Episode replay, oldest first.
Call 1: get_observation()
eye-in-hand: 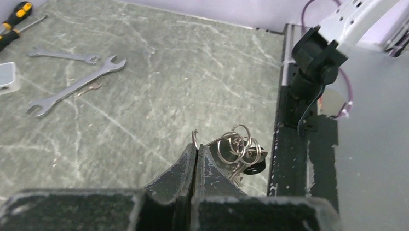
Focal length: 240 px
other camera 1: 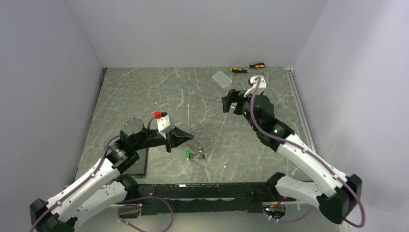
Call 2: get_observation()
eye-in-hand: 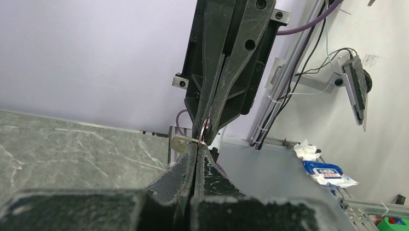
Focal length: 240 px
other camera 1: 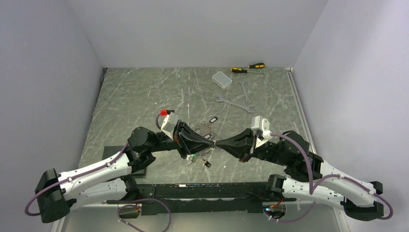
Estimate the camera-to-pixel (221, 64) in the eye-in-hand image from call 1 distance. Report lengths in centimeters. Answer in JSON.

{"value_cm": 58.3}

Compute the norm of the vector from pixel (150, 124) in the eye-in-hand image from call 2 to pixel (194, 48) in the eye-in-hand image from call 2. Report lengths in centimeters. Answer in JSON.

{"value_cm": 59.5}

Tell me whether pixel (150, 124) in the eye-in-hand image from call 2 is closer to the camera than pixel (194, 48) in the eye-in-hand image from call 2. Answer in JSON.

{"value": false}

